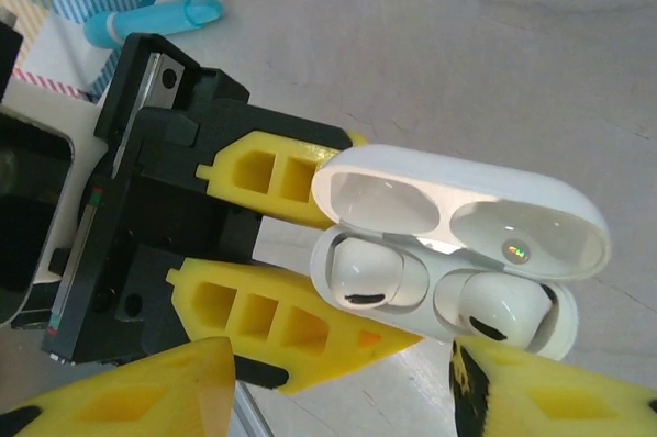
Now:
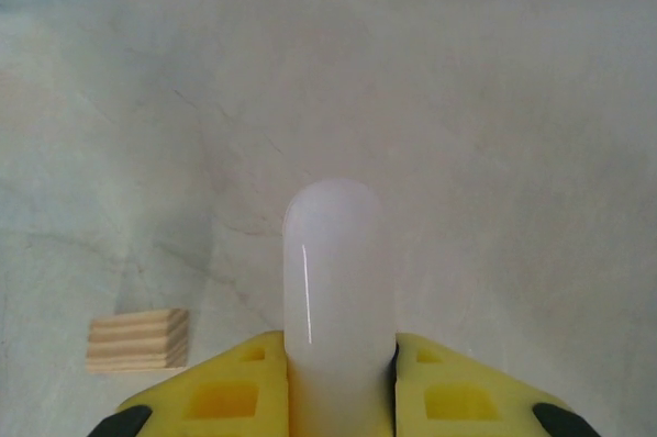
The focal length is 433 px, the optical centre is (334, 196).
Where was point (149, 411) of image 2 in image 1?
on the gripper
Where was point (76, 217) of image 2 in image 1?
[276, 223]
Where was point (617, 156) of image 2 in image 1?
out of view
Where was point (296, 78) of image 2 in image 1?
[459, 93]
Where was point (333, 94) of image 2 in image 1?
[497, 103]
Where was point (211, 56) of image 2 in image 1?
[374, 82]
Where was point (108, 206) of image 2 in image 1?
hidden
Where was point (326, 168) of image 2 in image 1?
[503, 161]
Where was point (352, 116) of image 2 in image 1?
[517, 119]
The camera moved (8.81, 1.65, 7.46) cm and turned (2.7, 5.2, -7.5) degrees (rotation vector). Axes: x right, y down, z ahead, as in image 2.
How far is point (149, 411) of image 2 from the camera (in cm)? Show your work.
Match in image 1: it moves with the camera, so can't triangulate
Depth ≈ 6.2 cm
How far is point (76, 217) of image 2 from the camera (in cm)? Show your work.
Match in image 1: (276, 223)
Lens distortion: small
Without the rotation = (276, 223) rotated by (-2.7, -5.2, 7.5) degrees = (231, 234)
Shift in x = 231 - 76 = 155 px
Pixels from centre = 231 - 334 = -103 px
Depth = (focal length · move right - pixels from centre · move ahead) / shift = (433 · 8.81 - (-103) · 7.46) / 155 = (3814.73 - (-768.38)) / 155 = 4583.11 / 155 = 29.6 cm
